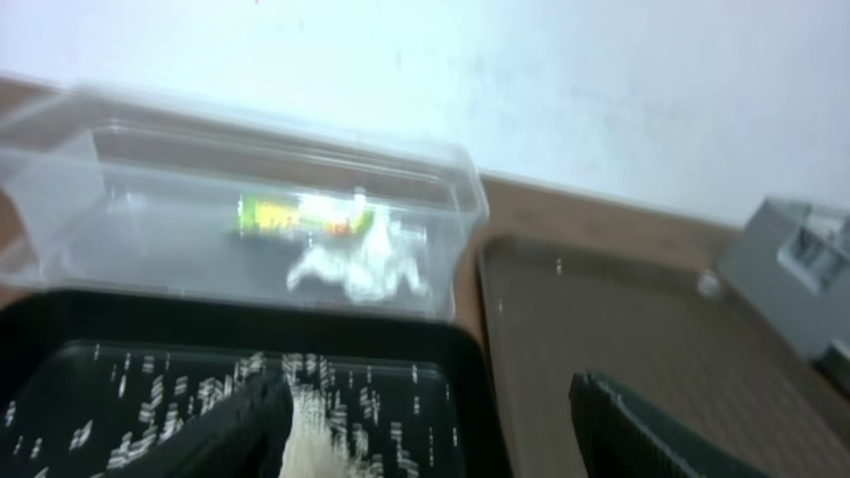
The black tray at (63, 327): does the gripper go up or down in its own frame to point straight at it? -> down
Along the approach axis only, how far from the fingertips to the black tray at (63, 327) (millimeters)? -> 135 millimeters
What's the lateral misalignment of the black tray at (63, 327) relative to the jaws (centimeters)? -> 21.9 centimeters to the left
